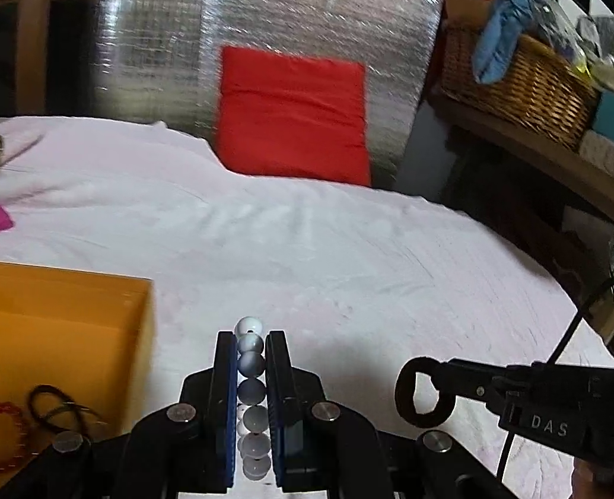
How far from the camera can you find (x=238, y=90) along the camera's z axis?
86.8 centimetres

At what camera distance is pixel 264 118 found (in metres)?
0.850

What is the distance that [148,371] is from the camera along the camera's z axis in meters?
0.267

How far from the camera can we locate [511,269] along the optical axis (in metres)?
0.630

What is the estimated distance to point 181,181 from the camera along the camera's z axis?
58.9 centimetres

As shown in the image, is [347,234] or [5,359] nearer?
[5,359]

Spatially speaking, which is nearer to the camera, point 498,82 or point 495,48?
point 495,48

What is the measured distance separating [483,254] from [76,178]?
75.0 centimetres

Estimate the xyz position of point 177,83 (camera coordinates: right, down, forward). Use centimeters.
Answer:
(-35.5, -47.7, 91.7)

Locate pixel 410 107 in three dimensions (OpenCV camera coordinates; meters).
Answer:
(0.343, -0.444, 1.067)

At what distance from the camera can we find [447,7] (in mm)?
844

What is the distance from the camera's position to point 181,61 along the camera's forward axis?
88.3 centimetres

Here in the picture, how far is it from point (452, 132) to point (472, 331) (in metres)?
0.943

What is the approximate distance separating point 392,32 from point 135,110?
0.799 metres

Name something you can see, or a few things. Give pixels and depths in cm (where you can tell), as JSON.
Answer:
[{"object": "orange box", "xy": [127, 310], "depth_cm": 27.7}, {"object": "white bead bracelet", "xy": [251, 375]}, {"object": "wicker basket", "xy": [524, 90], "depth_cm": 68.2}, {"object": "silver foil panel", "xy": [185, 19], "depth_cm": 81.7}, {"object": "red cushion", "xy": [294, 120], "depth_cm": 86.9}]

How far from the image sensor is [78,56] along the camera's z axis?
79.0 centimetres

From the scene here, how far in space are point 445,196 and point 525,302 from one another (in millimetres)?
832

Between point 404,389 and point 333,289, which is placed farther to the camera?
point 333,289
